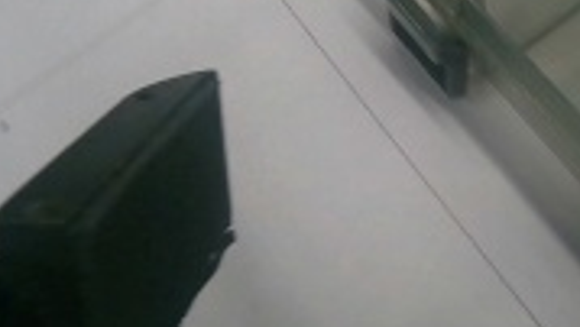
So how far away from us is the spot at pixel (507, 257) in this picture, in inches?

6.2

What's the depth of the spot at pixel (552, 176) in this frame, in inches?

6.3

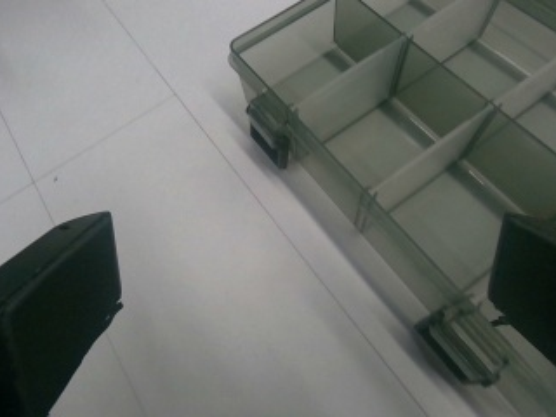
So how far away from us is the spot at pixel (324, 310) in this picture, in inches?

6.5

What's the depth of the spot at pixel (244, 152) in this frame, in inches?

7.8

